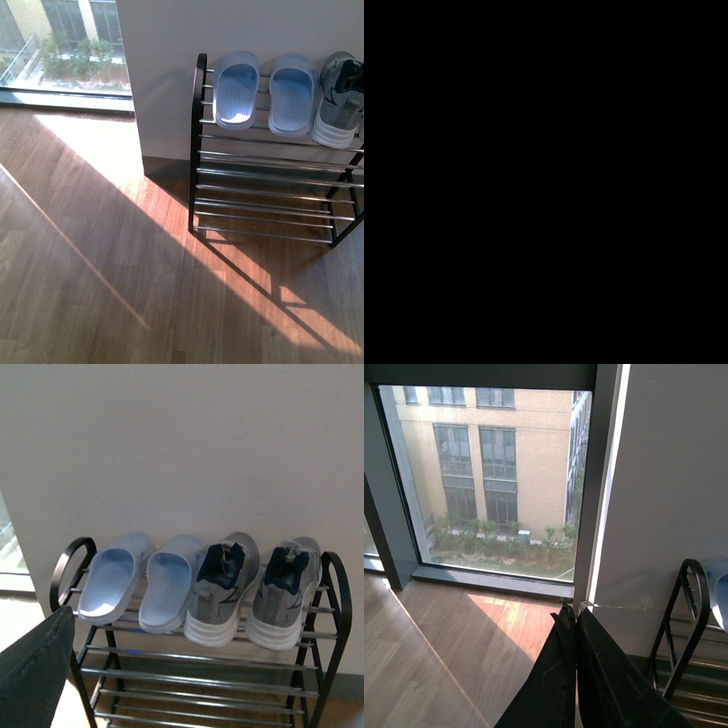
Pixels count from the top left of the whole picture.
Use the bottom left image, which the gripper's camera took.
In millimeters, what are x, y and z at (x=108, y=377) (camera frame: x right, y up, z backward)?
(-107, 246, -518)

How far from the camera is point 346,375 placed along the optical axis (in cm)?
47.3

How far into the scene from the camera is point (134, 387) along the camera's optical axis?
20.48 inches

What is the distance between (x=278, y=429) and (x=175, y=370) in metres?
0.17

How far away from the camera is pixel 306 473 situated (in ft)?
1.82

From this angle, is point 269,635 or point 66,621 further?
point 269,635

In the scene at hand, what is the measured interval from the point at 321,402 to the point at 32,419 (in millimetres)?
444

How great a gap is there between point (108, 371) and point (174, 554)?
288 millimetres

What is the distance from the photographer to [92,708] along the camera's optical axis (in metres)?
0.80

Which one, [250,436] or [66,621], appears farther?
[250,436]

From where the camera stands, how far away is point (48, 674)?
86 mm

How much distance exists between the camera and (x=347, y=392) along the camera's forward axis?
0.48 m

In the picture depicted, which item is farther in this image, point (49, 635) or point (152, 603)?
point (152, 603)

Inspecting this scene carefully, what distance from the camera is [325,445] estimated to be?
0.53 m

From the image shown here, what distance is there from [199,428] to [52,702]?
1.648 ft

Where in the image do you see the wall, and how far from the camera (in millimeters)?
(204,436), 544 millimeters

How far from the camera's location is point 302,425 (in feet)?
1.69

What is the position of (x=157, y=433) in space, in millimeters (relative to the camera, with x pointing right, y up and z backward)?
(-38, 175, -554)
